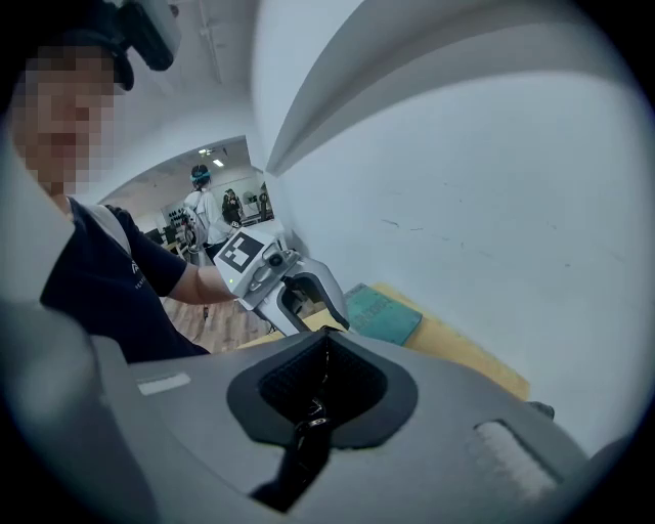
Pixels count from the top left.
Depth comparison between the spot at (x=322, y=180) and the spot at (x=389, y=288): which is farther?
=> the spot at (x=322, y=180)
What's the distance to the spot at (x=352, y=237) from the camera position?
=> about 73.3cm
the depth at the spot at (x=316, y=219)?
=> about 110.8cm
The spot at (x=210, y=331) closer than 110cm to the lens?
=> no
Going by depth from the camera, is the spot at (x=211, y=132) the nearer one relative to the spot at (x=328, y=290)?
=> no
